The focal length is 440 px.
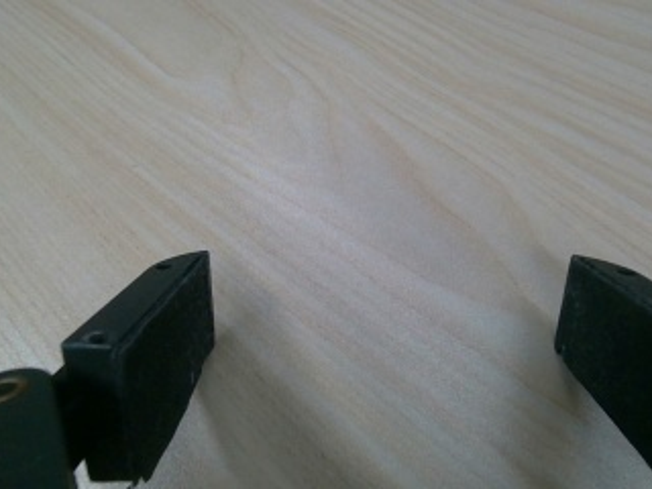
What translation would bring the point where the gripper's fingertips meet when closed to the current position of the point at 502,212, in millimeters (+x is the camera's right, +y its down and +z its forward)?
(35, -15, 7)

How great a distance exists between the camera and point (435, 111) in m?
0.14

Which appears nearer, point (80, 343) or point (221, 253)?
point (80, 343)

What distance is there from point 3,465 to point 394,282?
83mm

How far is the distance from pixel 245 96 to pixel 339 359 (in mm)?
88

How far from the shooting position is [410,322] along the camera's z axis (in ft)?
0.35

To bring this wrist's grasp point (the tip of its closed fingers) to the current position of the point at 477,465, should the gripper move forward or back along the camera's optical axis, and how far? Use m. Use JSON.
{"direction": "back", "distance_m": 0.022}

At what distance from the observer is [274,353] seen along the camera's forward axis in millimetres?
103

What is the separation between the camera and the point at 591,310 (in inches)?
3.03

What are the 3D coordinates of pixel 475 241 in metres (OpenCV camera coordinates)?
(0.039, -0.001, 0.115)

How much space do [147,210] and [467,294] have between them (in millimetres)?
88

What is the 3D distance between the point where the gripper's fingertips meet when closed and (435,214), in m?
0.02

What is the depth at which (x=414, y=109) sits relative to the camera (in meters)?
0.14

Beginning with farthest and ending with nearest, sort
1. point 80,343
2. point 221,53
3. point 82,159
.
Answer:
1. point 221,53
2. point 82,159
3. point 80,343

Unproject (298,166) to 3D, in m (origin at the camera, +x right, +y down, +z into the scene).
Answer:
(-0.008, -0.023, 0.128)

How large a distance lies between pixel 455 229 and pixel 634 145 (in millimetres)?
64

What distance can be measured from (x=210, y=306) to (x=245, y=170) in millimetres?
51

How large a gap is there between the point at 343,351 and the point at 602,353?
52mm

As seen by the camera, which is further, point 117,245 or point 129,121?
point 129,121

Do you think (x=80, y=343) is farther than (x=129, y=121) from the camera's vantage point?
No

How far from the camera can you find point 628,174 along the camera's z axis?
0.12m

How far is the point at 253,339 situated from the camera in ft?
0.34

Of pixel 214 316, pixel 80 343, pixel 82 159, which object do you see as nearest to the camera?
pixel 80 343

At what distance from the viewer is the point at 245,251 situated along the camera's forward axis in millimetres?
116

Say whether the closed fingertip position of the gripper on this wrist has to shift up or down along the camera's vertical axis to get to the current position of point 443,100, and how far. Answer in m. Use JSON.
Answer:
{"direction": "up", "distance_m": 0.052}

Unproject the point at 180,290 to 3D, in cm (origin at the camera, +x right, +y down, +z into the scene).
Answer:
(-2.4, 0.8, 7.5)

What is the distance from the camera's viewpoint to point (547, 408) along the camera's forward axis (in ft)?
0.31
